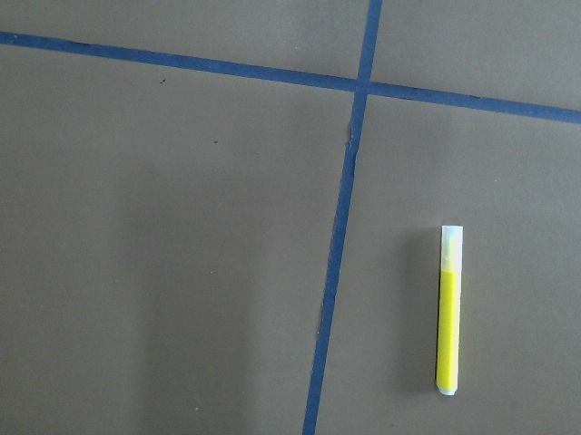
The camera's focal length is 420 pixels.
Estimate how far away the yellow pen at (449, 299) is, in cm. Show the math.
Actual span ~ 13.5 cm
Opposite edges: (446, 395), (452, 226)
Span in pixels = sqrt((452 - 446)**2 + (395 - 226)**2) = 169 px
Depth = focal length * actual span / span in pixels = 420 * 13.5 / 169 = 33.6 cm
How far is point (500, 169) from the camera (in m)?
0.335
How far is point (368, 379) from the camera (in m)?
0.342
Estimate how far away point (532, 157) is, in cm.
33.4
